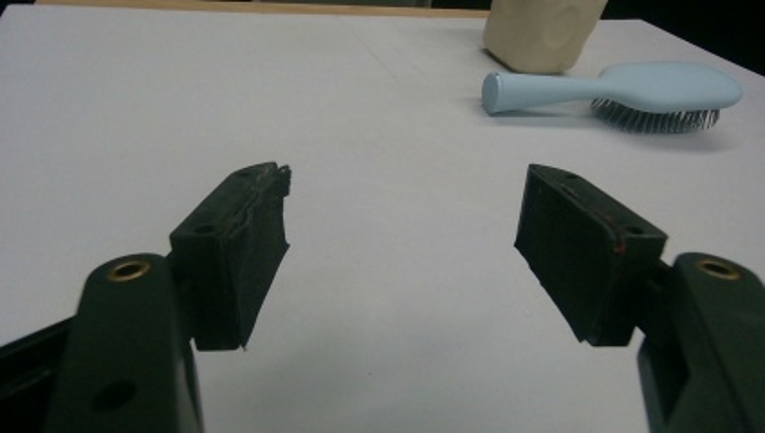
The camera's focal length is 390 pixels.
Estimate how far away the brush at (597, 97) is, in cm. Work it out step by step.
True size: about 21.9 cm
Edges: (482, 97), (740, 97)
Apparent size = 740 - 482 = 258 px
Depth = focal length * true size / apparent size = 390 * 21.9 / 258 = 33.1 cm
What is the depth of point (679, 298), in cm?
6.9
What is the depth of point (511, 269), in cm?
19.6
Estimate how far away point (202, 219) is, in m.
0.078
